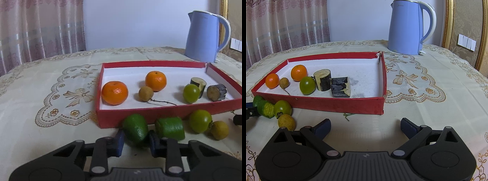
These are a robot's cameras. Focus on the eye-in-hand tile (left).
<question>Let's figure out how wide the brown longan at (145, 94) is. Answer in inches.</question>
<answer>1.0 inches.</answer>
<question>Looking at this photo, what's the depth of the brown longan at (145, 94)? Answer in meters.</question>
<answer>0.225 meters.</answer>
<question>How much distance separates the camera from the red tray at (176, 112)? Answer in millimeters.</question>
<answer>181 millimeters.</answer>
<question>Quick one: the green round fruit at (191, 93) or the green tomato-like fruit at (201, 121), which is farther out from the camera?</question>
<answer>The green round fruit.</answer>
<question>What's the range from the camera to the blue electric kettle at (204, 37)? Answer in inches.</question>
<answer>17.9 inches.</answer>
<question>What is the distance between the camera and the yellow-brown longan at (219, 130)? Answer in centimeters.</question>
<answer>15.5 centimeters.</answer>
